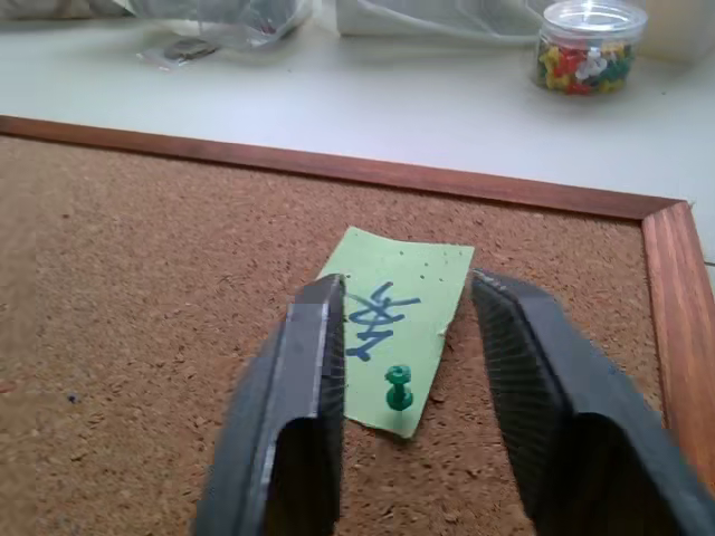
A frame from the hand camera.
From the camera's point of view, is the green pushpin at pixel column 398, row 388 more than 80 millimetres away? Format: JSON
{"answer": true}
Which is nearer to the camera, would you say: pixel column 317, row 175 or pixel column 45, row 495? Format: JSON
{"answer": "pixel column 45, row 495"}
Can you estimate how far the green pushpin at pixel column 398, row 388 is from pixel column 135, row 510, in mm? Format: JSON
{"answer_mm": 76}
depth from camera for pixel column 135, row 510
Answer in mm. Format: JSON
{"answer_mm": 113}
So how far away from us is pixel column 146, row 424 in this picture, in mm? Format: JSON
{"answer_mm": 130}
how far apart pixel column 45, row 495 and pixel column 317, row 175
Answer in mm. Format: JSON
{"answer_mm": 162}
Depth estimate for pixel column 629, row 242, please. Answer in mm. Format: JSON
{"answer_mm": 171}
